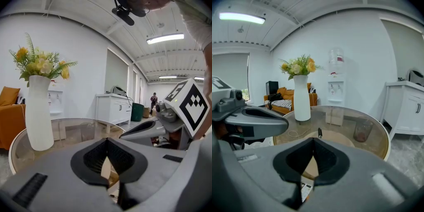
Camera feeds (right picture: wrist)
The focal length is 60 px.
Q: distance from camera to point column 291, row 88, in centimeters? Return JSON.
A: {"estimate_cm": 188.0}
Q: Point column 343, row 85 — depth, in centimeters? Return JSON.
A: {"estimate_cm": 89.3}
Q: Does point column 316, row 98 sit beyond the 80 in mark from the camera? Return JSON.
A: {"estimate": false}
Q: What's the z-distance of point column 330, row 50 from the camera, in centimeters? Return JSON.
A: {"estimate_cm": 86.5}
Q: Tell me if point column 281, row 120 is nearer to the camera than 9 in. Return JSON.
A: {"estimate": true}
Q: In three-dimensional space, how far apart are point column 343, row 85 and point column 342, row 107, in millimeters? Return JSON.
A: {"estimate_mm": 473}
